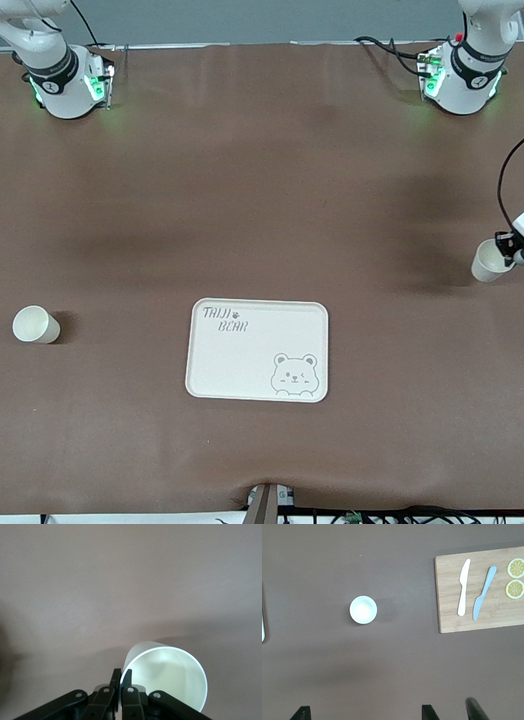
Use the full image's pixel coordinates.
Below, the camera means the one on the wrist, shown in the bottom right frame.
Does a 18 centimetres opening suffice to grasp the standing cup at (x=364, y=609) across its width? yes
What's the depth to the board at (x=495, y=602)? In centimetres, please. 59.3
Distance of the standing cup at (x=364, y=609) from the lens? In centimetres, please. 55.4
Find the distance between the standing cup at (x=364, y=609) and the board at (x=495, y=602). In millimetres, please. 418
